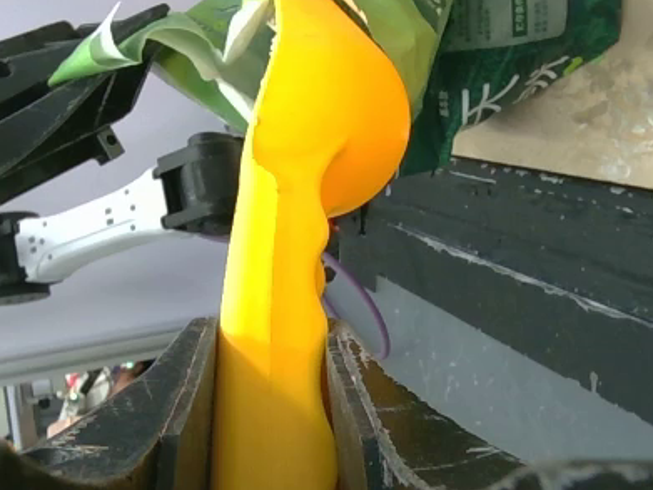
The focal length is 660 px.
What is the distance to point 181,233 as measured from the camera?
1.927ft

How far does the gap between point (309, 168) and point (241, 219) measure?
24 millimetres

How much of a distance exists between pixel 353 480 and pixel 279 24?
0.15m

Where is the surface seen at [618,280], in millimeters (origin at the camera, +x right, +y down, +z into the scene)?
(146, 18, 340)

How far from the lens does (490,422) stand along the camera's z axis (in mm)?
446

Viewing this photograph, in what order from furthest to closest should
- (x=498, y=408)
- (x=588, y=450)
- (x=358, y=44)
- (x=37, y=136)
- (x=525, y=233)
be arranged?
(x=498, y=408), (x=525, y=233), (x=588, y=450), (x=37, y=136), (x=358, y=44)

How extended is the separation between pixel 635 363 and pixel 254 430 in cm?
27.6

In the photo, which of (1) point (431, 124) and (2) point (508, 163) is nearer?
(1) point (431, 124)

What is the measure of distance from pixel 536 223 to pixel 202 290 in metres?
0.61

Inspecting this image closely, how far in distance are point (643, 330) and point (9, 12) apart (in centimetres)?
73.6

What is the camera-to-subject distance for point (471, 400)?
1.519 feet

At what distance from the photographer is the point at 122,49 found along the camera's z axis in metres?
0.28

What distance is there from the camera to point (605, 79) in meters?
0.34

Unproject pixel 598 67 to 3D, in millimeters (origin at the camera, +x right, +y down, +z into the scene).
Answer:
(135, -88, 338)

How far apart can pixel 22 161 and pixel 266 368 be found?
24.4cm

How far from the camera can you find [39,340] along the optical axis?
0.83m

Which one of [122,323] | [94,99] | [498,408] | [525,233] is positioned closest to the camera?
[94,99]

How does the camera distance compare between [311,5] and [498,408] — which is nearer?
[311,5]

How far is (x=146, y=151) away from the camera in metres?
0.85

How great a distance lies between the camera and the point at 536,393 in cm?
40.0

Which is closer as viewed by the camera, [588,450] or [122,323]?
[588,450]

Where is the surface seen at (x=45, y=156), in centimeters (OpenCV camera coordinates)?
(-14.3, -4.5, 32.5)

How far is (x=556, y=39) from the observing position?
1.026ft
